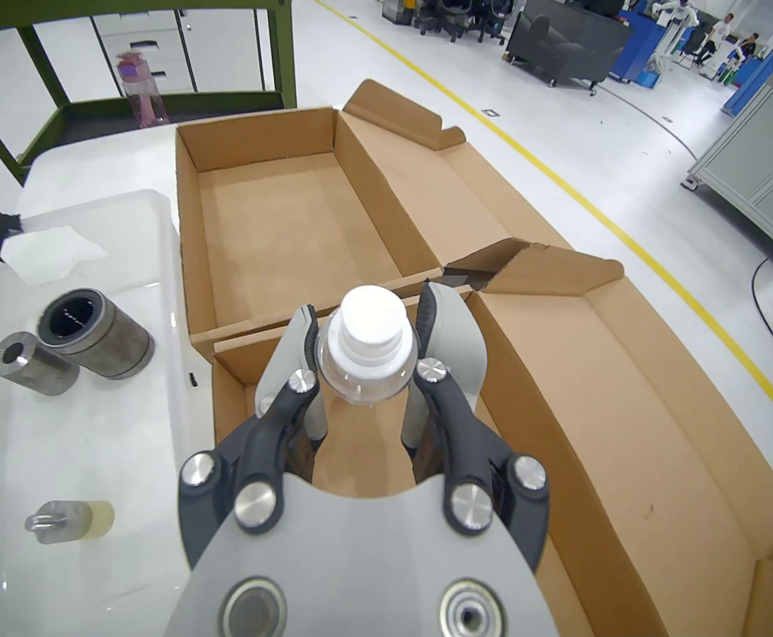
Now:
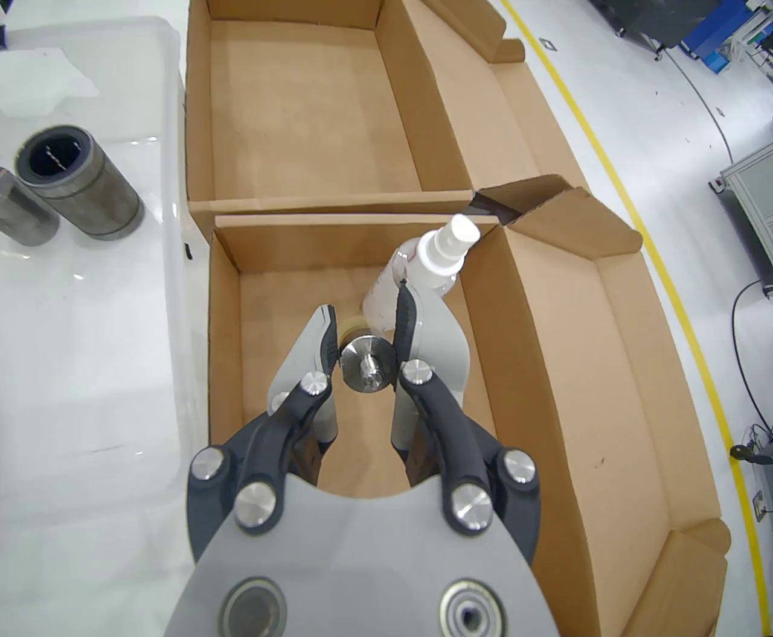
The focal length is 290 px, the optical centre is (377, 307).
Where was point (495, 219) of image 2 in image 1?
[468, 288]
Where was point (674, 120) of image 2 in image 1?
[627, 140]
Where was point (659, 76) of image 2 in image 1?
[599, 108]
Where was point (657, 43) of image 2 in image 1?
[588, 81]
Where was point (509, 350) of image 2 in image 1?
[517, 408]
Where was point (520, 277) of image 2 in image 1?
[505, 335]
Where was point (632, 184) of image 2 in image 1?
[607, 206]
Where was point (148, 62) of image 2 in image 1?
[147, 223]
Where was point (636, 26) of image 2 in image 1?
[564, 73]
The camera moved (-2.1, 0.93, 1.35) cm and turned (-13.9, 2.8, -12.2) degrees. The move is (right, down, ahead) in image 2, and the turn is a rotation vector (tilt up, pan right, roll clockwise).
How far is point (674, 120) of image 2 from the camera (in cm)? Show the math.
Match in image 1: (627, 140)
Lens distortion: too large to triangulate
Depth ≈ 199.8 cm
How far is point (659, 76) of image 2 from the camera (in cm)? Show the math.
Match in image 1: (599, 108)
Lens distortion: too large to triangulate
Depth ≈ 221.5 cm
